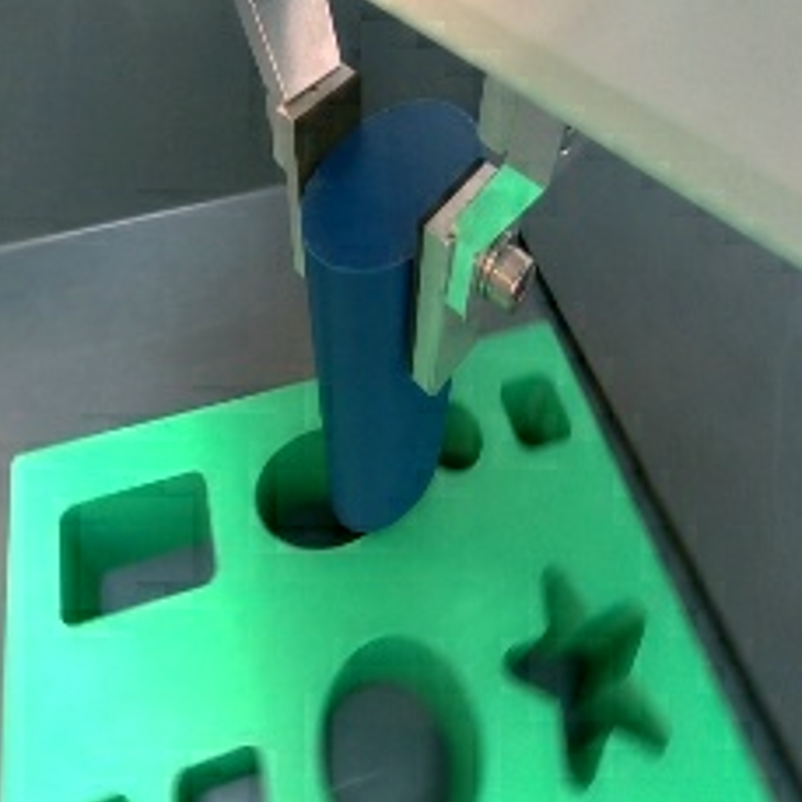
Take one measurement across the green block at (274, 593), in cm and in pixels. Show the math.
Physical span ≈ 23.6 cm
Opposite edges: (8, 593), (674, 593)
Span in the image = 674 - 8 = 666 px
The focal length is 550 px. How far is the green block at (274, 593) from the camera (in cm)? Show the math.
Distance from the camera = focal length · physical span / span in the image = 550 · 23.6 / 666 = 19.5 cm
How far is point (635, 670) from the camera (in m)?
0.189
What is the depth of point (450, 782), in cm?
21.3
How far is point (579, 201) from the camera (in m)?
0.312
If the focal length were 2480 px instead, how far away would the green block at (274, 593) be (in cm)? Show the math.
Distance from the camera = focal length · physical span / span in the image = 2480 · 23.6 / 666 = 87.9 cm
